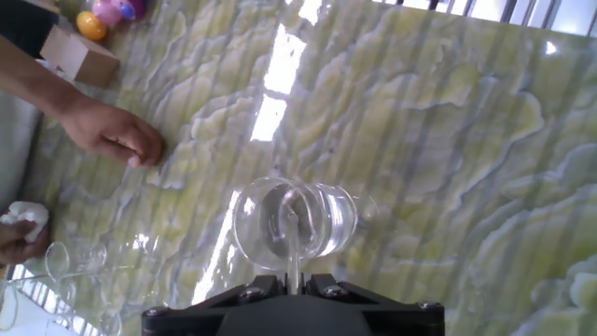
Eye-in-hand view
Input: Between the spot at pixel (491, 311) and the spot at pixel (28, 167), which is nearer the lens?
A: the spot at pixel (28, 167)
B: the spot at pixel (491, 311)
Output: B
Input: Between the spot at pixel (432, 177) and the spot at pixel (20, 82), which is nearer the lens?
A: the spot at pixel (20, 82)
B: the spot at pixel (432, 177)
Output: B
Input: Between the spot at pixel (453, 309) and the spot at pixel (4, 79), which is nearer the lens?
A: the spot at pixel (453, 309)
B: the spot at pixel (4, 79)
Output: A
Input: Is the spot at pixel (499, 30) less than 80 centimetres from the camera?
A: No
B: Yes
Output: B
